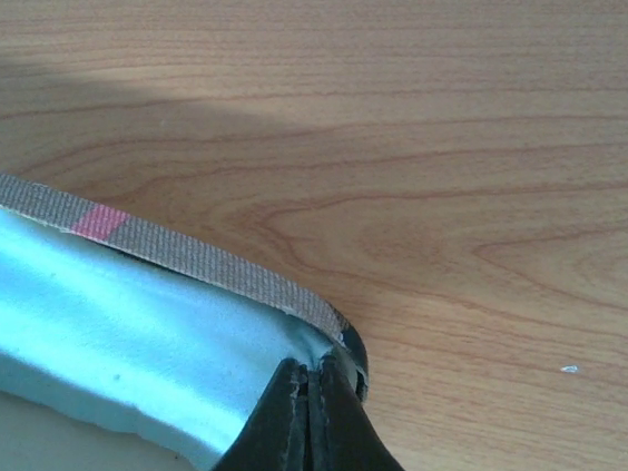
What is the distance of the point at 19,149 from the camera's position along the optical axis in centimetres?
14.9

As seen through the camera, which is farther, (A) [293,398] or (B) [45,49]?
(B) [45,49]

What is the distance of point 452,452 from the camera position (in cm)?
13.6

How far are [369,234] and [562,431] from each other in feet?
0.27

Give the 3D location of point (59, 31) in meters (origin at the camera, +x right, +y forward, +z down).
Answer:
(-0.090, 0.148, -0.072)

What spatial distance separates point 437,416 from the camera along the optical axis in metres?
0.14

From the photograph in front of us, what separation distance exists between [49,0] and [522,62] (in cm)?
16.2

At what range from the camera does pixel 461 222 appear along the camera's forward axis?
13.6 cm

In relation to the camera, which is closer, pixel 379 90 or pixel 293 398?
pixel 293 398

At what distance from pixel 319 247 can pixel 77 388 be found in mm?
88

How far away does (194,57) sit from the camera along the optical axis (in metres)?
0.14

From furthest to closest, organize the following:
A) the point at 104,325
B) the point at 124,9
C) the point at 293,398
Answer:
the point at 124,9
the point at 104,325
the point at 293,398

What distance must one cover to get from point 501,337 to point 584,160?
0.194ft

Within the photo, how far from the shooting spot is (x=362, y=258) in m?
0.14

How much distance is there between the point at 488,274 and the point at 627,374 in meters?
0.05

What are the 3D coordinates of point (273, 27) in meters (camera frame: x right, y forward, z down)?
(-0.013, 0.141, -0.069)

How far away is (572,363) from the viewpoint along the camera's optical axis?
0.13 metres

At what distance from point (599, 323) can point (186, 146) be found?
140mm

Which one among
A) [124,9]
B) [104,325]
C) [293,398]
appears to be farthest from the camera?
[124,9]

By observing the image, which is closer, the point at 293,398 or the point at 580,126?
the point at 293,398

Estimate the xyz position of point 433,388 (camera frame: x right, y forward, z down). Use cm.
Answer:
(3.7, 13.7, 4.7)

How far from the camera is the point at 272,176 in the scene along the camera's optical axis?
5.55 inches

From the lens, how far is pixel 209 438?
0.13 metres
